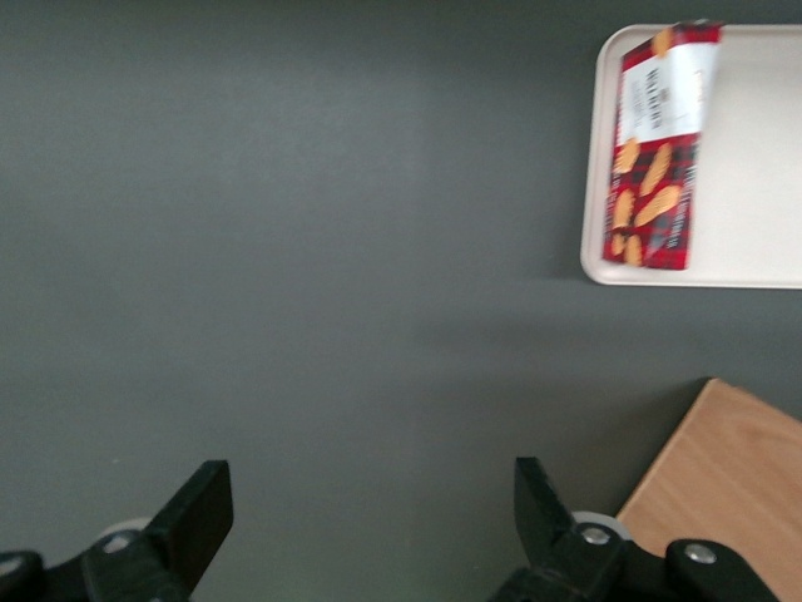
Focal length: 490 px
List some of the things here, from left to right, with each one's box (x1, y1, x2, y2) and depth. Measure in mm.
1. white tray: [581, 25, 802, 288]; 526 mm
2. red snack packet: [603, 21, 722, 270]; 426 mm
3. brown wooden board: [618, 380, 802, 601]; 478 mm

